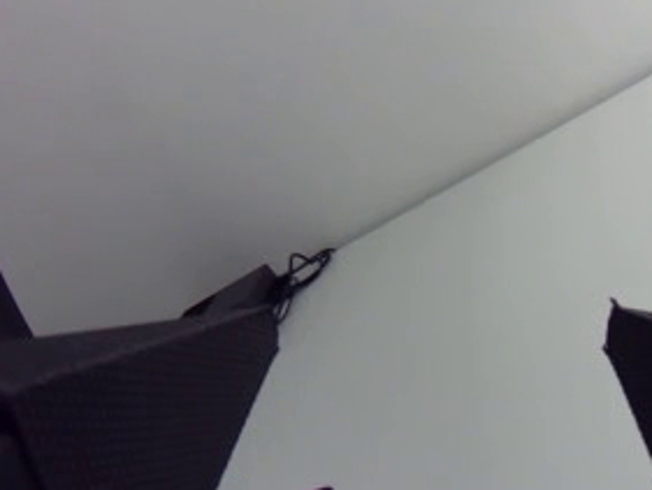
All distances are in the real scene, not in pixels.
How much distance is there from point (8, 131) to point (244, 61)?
1.976ft

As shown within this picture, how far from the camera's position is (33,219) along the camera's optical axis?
42.63 inches

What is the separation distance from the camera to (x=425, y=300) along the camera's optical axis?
600 mm

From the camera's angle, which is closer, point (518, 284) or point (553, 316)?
point (553, 316)

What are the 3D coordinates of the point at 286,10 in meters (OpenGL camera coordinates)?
(-0.071, 0.351, -0.748)

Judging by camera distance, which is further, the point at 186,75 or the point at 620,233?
the point at 186,75

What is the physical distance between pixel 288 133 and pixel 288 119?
24 mm

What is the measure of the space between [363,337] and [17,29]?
88.0cm

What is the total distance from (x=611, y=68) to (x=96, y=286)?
44.23 inches

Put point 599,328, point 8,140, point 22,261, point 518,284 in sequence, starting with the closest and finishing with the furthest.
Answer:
1. point 599,328
2. point 518,284
3. point 8,140
4. point 22,261

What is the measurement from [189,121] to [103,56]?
210mm

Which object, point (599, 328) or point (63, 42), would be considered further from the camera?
point (63, 42)

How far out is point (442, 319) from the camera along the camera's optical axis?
21.42 inches

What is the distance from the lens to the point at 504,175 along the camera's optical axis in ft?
2.394

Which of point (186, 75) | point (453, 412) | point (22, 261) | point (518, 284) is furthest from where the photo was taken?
point (22, 261)

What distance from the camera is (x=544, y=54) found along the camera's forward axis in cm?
69.6

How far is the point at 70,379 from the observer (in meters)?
0.059

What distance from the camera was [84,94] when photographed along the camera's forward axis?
89.7 cm

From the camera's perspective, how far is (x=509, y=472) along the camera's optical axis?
329 mm

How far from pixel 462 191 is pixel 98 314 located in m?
0.891

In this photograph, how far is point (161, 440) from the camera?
75 mm

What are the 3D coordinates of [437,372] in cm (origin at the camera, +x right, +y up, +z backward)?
(10.0, -12.1, -47.8)

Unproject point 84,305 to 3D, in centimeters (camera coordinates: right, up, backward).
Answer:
(-58.7, -15.5, -117.5)
